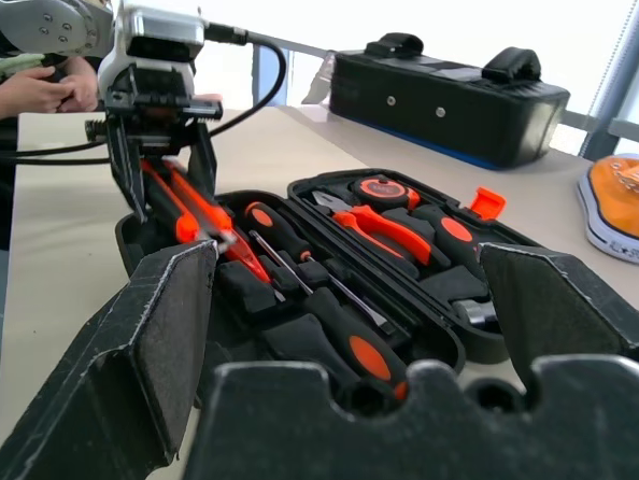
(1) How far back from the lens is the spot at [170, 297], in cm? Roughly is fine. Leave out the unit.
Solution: 7
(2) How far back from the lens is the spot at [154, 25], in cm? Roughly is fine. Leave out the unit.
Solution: 24
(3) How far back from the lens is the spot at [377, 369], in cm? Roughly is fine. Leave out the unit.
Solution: 22
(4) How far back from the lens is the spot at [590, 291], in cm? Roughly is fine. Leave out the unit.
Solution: 7
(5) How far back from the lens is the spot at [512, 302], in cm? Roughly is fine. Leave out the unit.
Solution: 9
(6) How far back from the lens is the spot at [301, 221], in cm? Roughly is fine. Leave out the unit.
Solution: 35
